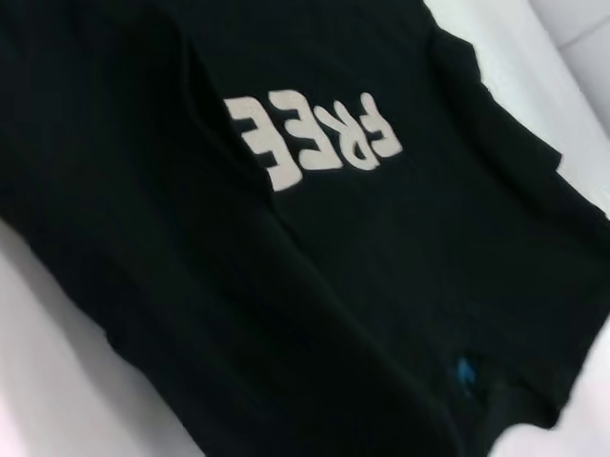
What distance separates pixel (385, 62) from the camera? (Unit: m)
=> About 0.450 metres.
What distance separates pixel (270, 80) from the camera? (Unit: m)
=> About 0.338 metres.
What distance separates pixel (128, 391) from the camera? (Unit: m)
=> About 0.201 metres.
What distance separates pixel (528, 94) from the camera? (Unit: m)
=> About 0.649 metres.
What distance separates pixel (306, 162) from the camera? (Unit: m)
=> About 0.323 metres.
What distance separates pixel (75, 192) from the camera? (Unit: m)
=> About 0.208 metres.
